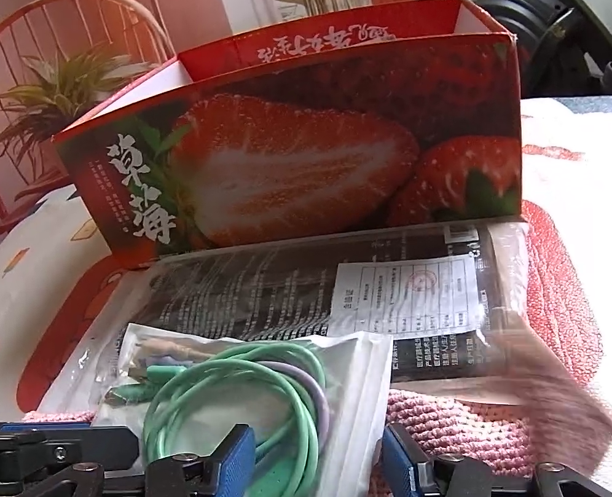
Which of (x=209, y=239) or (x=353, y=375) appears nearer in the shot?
(x=353, y=375)

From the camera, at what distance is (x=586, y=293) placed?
0.22 meters

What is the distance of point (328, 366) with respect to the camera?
0.17 meters

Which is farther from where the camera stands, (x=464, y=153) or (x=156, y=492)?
(x=464, y=153)

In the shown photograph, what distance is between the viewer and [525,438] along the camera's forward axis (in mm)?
138

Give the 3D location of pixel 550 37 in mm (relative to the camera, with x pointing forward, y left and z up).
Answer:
(810, -507, 477)

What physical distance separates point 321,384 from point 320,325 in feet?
0.16

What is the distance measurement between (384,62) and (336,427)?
18.0 centimetres

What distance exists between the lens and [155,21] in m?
0.72

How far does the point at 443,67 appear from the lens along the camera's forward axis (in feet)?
0.72

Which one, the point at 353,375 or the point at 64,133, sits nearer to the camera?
the point at 353,375

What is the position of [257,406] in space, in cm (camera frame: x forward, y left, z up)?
(17.2, 2.0, -6.2)

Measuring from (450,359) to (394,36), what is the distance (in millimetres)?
350

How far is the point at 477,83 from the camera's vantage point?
0.721 ft

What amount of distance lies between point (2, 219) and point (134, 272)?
0.61 metres

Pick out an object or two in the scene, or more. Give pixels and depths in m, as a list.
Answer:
- plant [50,92]: 0.697 m
- red strawberry box [314,147]: 0.265 m
- wooden chair [29,48]: 0.642 m
- black printed pack [339,289]: 0.230 m

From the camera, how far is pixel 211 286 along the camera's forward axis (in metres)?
0.26

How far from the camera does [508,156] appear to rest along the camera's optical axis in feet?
0.79
